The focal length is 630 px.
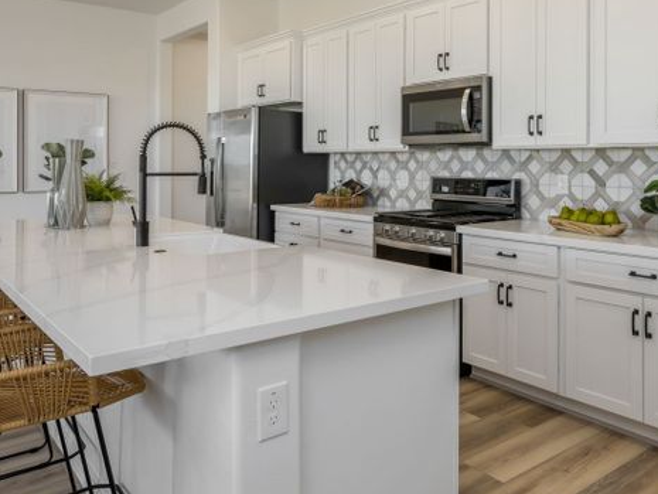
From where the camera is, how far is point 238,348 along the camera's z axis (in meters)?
1.42

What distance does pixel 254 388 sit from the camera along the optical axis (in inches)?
56.9

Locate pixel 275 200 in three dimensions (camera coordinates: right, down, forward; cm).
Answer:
(-42, -39, 517)

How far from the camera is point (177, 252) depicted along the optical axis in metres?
2.68

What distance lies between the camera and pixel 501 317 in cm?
321

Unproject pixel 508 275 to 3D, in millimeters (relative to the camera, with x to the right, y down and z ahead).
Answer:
(921, 142, 3141)

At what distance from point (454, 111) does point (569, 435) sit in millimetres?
1882

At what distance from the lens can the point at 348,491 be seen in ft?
5.54

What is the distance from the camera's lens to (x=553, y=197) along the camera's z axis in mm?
3524

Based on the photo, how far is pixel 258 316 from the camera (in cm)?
147

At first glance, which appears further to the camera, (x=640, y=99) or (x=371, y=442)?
(x=640, y=99)

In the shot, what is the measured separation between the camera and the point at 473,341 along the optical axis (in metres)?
3.40

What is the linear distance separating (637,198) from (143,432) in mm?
2516

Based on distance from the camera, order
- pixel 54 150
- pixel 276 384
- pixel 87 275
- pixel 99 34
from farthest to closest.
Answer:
pixel 99 34 > pixel 54 150 > pixel 87 275 > pixel 276 384

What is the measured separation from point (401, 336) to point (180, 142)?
6163 millimetres

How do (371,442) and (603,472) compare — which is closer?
(371,442)

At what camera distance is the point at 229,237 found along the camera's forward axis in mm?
3288

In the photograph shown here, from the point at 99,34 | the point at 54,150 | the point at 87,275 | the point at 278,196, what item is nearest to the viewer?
the point at 87,275

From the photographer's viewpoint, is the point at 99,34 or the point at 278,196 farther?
the point at 99,34

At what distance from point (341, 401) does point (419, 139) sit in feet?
8.48

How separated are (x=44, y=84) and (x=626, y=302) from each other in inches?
237

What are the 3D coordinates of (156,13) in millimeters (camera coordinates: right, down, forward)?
(-1870, -2577, 6962)

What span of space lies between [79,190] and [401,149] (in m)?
2.02
